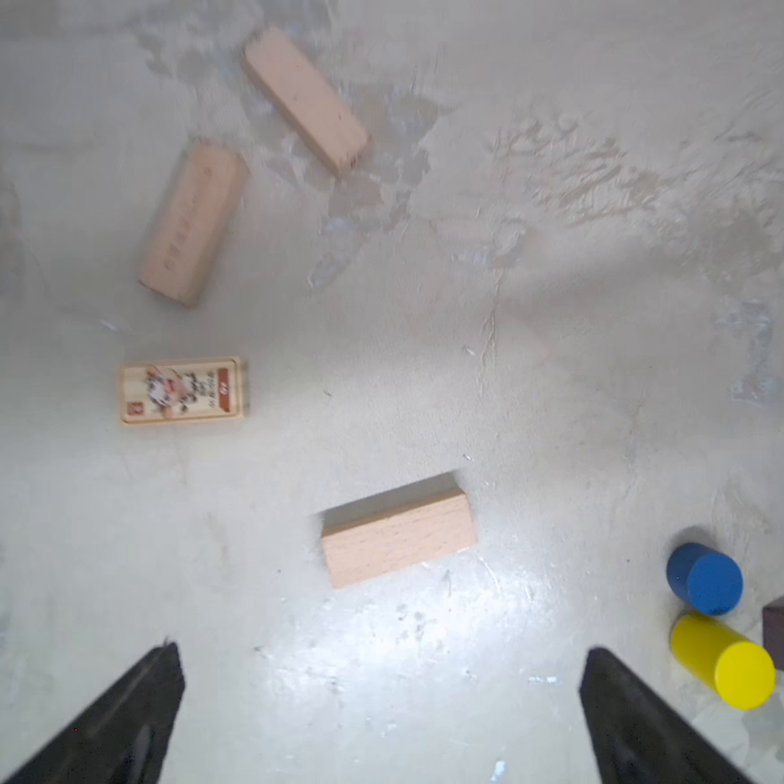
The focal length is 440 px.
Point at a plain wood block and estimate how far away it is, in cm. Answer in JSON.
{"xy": [282, 72], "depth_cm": 22.3}
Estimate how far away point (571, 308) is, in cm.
24.2
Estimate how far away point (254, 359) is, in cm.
23.2
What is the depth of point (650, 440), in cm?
24.2
